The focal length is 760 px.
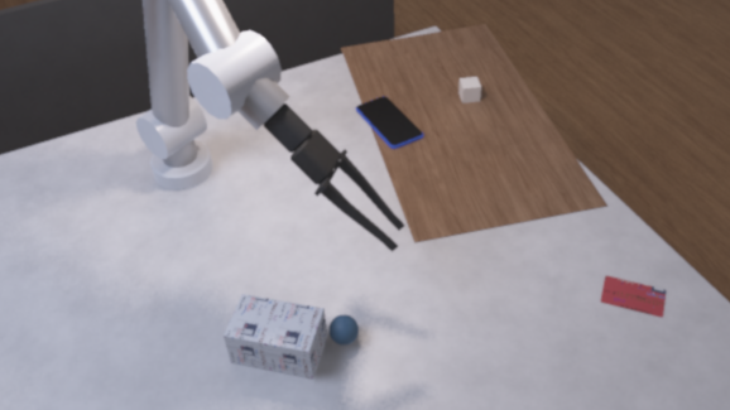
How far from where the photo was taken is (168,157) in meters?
1.31

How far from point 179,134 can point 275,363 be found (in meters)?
0.45

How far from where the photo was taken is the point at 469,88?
57.53 inches

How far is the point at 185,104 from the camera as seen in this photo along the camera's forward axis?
1.23 meters

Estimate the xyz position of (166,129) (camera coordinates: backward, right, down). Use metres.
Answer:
(-1.251, -0.332, -0.126)

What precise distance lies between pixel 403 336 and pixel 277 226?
30.1 centimetres

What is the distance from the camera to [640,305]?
112.4 cm

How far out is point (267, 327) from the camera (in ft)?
3.40

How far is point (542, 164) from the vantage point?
1.35 m

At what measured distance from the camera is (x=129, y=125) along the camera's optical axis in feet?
4.85

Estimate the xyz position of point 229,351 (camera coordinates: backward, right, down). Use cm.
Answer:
(-105.3, -18.8, 20.3)

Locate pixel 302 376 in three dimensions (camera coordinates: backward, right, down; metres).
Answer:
(-1.053, -0.086, 0.236)

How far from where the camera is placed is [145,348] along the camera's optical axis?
43.18 inches

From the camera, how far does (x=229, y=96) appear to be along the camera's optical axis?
92.3 centimetres

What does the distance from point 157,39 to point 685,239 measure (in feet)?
5.33

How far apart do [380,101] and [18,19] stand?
75.8cm
